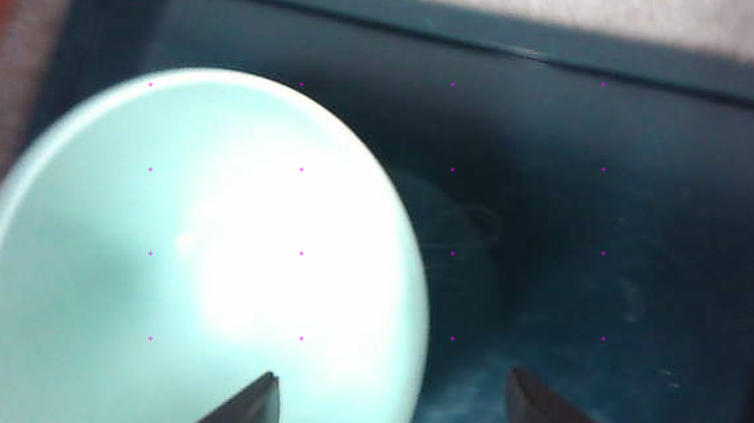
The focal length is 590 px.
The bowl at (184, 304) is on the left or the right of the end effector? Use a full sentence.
To reach the bowl at (184, 304), the hand has to go left.

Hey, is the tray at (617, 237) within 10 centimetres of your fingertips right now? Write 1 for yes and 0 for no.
1

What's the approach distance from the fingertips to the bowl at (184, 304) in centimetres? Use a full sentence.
Depth-wise, along the approach, the bowl at (184, 304) lies in front of the fingers by 7.1 centimetres.

